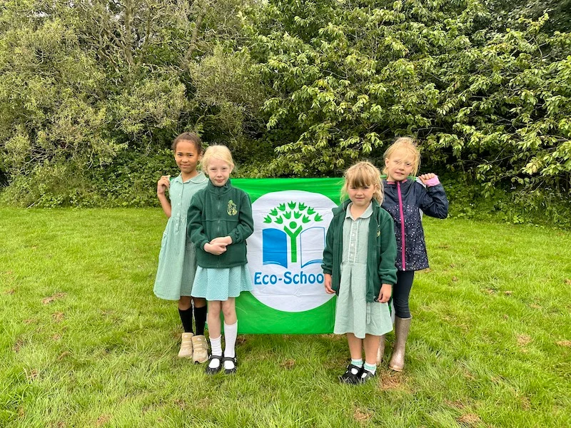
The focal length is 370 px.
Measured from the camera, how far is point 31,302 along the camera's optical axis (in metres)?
3.94

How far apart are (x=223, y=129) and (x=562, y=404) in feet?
40.6

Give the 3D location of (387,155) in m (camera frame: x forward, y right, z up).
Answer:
(2.69, 0.74, 0.43)

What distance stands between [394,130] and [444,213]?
8.07 meters

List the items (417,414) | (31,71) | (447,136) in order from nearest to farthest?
1. (417,414)
2. (447,136)
3. (31,71)

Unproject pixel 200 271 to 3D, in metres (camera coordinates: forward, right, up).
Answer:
(2.66, -0.62, -0.41)

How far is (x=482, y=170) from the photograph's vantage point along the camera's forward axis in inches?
351

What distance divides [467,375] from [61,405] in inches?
108

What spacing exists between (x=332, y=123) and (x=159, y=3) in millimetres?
7541

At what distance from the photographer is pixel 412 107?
884 centimetres

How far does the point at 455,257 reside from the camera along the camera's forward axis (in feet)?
18.9

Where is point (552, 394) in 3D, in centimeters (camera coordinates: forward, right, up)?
(241, 175, -118)

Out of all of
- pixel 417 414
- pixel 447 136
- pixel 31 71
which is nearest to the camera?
pixel 417 414

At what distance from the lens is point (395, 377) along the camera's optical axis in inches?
104

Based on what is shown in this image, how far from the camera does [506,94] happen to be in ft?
28.8

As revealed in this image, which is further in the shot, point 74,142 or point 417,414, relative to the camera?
point 74,142

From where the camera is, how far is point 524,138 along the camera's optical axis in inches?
309

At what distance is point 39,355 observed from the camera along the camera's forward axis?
287cm

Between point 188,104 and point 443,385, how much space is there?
37.6 feet

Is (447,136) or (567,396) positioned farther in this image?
(447,136)

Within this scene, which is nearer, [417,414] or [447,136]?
[417,414]

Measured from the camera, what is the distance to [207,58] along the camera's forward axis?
38.1ft

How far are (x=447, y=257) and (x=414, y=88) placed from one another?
5.14 metres
